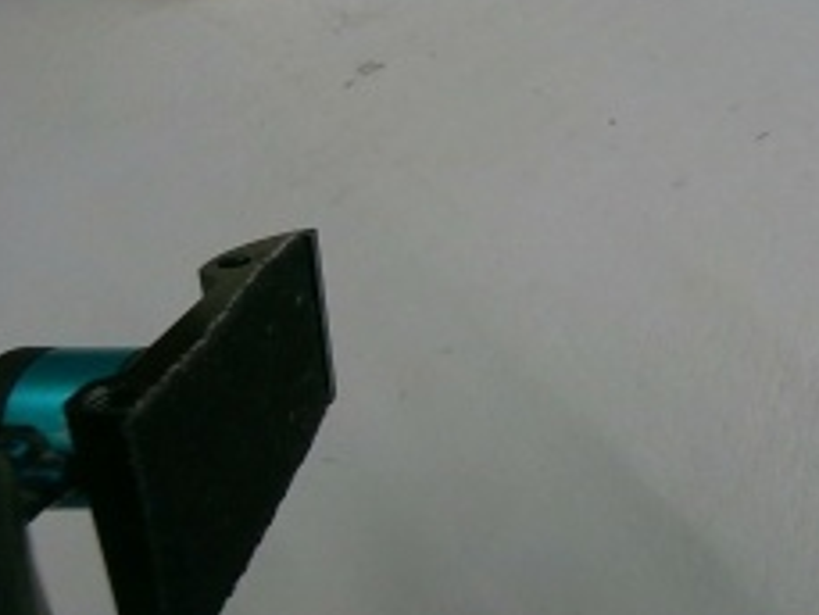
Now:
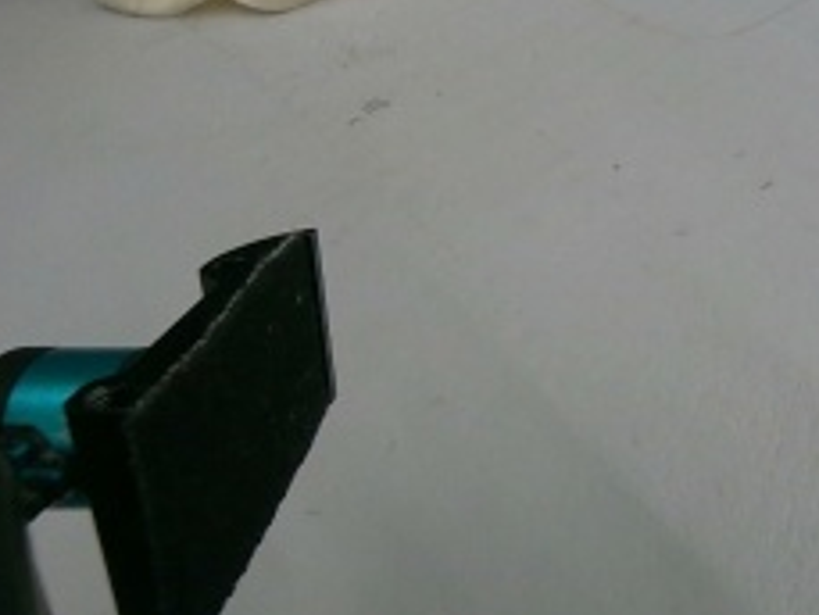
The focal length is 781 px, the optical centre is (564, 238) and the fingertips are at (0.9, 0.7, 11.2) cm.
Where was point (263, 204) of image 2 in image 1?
[260, 169]
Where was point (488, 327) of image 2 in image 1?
[489, 280]
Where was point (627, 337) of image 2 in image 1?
[628, 286]
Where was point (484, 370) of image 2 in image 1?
[486, 323]
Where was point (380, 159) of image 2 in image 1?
[377, 119]
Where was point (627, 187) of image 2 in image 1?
[624, 141]
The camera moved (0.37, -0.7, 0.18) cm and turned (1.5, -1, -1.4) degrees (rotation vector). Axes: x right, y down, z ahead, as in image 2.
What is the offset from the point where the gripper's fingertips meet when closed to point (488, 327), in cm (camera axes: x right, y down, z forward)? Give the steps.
Same point in image 1: (489, 280)
Lens distortion: small
With the camera's turn undone = (489, 280) rotated by (-1.5, 1, 1.4) degrees = (501, 299)
Shift in y = 299 − 327 = -28 px
Pixels from centre = 299 − 238 = 61 px
Depth = (focal length × move down − pixels from centre × move ahead) ÷ shift = (781 × (-0.7) − 61 × 0.18) ÷ (-28) = (-546.7 − 10.98) ÷ (-28) = -557.68 ÷ (-28) = 19.9 cm
Right of the camera = (x − centre x) × depth ÷ focal length = (488 − 564) × 19.9 ÷ 781 = -1.9 cm
Down from the camera = (y − centre y) × depth ÷ focal length = (327 − 238) × 19.9 ÷ 781 = 2.3 cm
From the fingertips = (right, down, depth) − fingertips = (-1.9, 2.3, 19.9) − (0.9, 0.7, 11.2) = (-2.8, 1.6, 8.7) cm
Between the fingers? no
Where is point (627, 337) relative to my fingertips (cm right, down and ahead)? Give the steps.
Same point in image 1: (628, 286)
Lens distortion: small
With the camera's turn undone = (628, 286) rotated by (-1.5, 1, 1.4) degrees = (640, 308)
Shift in y = 308 − 337 = -29 px
Pixels from centre = 308 − 238 = 70 px
Depth = (focal length × move down − pixels from centre × move ahead) ÷ shift = (781 × (-0.7) − 70 × 0.18) ÷ (-29) = (-546.7 − 12.6) ÷ (-29) = -559.3 ÷ (-29) = 19.3 cm
Right of the camera = (x − centre x) × depth ÷ focal length = (627 − 564) × 19.3 ÷ 781 = 1.6 cm
Down from the camera = (y − centre y) × depth ÷ focal length = (337 − 238) × 19.3 ÷ 781 = 2.4 cm
From the fingertips = (right, down, depth) − fingertips = (1.6, 2.4, 19.3) − (0.9, 0.7, 11.2) = (0.7, 1.7, 8.1) cm
Between the fingers? no
